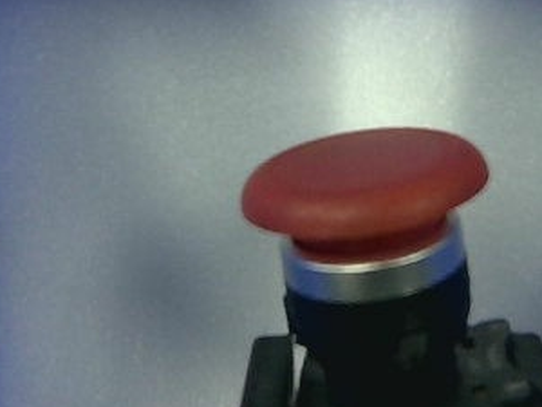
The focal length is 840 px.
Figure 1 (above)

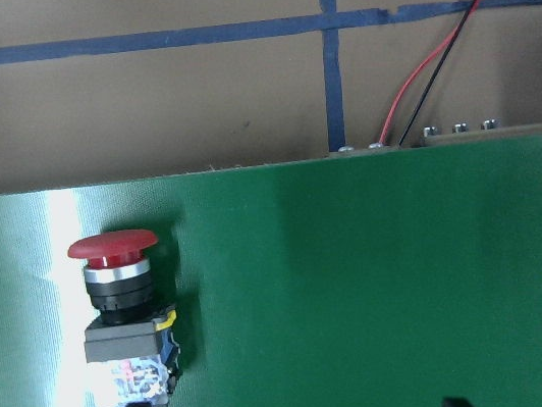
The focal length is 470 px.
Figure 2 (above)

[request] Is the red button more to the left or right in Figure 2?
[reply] left
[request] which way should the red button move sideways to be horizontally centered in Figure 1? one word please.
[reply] left
